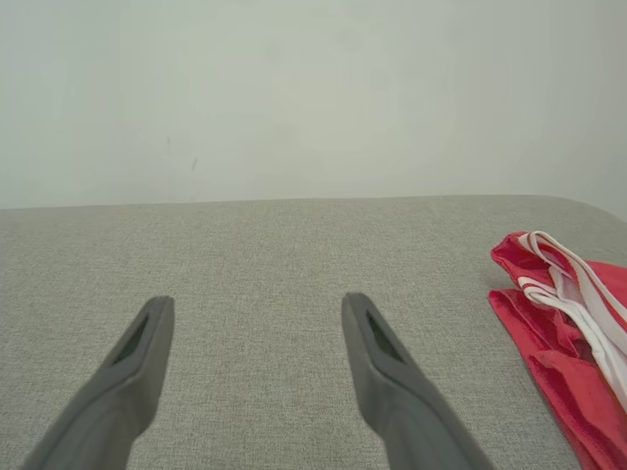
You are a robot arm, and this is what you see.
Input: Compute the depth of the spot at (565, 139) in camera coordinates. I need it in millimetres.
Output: 629 millimetres
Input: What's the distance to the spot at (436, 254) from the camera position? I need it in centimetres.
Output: 35.6 centimetres
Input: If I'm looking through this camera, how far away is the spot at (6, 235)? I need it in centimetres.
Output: 38.5 centimetres
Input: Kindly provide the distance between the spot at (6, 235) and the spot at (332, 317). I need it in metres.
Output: 0.333 metres
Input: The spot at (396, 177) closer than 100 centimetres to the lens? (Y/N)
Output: Y
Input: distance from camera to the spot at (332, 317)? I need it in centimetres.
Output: 27.6 centimetres
